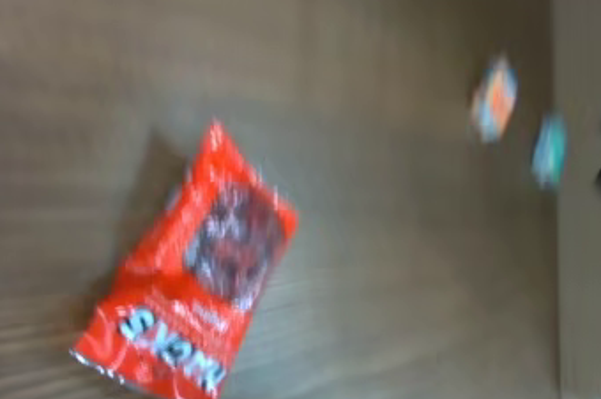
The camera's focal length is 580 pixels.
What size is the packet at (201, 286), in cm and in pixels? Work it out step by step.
Real size ≈ 15.5 cm
Edges: (142, 389), (262, 181)
Size in the image = √((262 − 142)² + (389 − 181)²) = 240 px
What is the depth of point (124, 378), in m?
0.326
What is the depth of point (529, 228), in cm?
80.6
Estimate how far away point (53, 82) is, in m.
0.314
